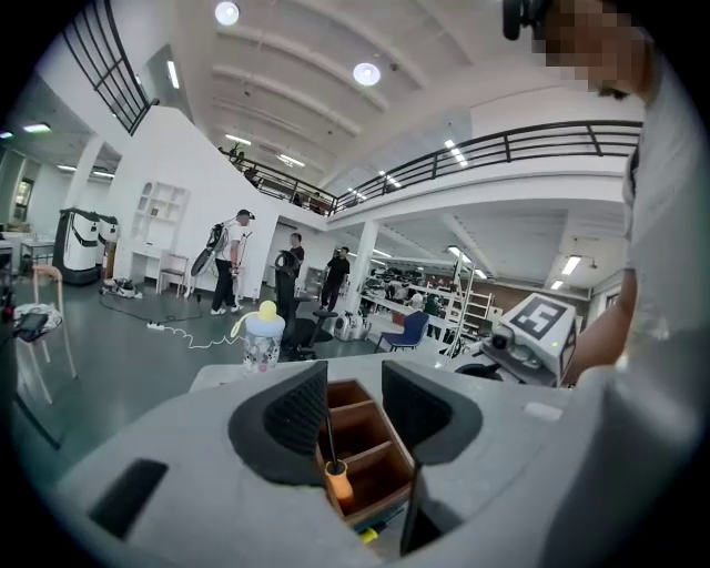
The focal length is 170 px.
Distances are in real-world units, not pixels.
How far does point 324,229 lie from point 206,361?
193.62 inches

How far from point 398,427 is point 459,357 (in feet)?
0.524

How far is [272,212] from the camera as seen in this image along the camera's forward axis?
327.4 centimetres

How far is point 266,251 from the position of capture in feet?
10.863

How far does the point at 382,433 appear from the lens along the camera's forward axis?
170mm

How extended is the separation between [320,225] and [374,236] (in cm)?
247.9

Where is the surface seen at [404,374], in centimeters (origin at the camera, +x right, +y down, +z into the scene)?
(2.4, 4.7, 7.4)

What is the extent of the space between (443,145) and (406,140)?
88.1cm

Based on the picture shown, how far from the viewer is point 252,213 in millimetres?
2983

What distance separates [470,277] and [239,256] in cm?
424.0

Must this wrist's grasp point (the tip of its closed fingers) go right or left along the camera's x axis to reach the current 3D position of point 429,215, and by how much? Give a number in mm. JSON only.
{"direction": "right", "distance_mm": 1252}

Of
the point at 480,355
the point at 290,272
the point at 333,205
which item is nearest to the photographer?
the point at 480,355

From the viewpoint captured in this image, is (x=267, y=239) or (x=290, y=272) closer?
(x=290, y=272)

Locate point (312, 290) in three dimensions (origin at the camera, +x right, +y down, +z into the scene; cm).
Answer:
(-153.0, 40.6, 582.8)

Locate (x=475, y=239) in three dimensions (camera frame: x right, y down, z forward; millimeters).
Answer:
(2919, -966, 3518)

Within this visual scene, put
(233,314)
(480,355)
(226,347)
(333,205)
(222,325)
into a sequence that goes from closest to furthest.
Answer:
(480,355) < (226,347) < (222,325) < (233,314) < (333,205)

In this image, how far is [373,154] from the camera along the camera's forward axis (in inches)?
156.48

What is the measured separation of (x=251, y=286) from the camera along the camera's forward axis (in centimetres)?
318.4

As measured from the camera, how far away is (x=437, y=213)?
7.981 feet

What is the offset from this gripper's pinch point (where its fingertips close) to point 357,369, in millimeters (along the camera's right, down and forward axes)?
(1, 304, 496)

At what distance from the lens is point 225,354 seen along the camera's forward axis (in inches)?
54.75

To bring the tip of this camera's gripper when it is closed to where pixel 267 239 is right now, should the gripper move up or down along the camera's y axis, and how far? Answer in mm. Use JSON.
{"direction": "up", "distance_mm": 900}

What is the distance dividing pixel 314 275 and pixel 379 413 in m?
5.806

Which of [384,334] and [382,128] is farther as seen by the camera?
[382,128]

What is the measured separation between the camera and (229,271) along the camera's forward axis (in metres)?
2.544

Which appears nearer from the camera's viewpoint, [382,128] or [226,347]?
[226,347]

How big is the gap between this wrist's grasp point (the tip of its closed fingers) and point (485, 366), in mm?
151
